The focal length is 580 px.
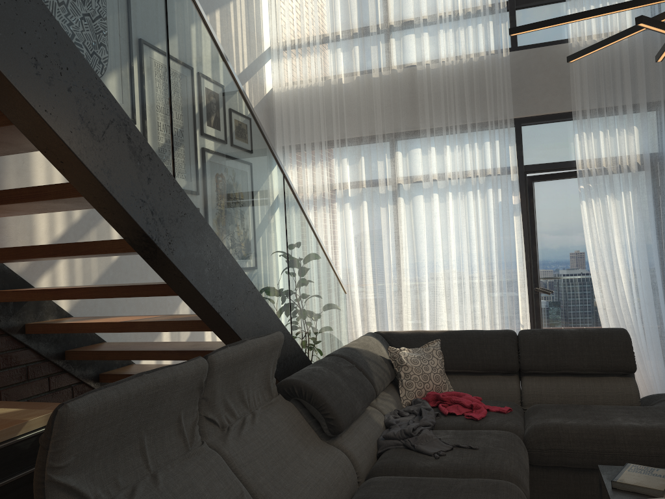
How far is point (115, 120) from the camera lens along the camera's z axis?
1.74 metres

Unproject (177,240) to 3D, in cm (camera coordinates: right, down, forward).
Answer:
(-54, -3, 202)

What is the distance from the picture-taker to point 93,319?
9.34 ft

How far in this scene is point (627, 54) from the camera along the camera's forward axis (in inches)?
189

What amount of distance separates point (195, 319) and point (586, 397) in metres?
2.28

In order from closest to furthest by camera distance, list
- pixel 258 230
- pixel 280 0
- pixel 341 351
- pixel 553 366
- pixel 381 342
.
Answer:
1. pixel 258 230
2. pixel 341 351
3. pixel 553 366
4. pixel 381 342
5. pixel 280 0

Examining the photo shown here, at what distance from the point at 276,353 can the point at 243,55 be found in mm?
3745

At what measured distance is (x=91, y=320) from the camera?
281cm

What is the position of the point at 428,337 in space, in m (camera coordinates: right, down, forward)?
(0.64, 0.58, 3.82)

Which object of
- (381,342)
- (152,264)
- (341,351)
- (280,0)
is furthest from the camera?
(280,0)

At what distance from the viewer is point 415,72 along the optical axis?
5.54 meters

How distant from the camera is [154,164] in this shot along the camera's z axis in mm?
1916

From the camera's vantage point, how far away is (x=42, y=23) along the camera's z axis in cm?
149

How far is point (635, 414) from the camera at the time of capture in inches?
115

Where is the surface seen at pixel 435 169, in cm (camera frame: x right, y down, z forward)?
(98, -76, 546)

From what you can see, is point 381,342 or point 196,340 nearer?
point 381,342

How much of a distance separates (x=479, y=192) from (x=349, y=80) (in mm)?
1644

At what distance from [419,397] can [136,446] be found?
2.13 meters

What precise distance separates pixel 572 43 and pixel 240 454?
15.0ft

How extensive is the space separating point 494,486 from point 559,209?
3859 millimetres

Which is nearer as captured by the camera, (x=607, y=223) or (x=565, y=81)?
(x=607, y=223)

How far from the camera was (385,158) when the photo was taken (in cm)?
559

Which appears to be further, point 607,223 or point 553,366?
point 607,223
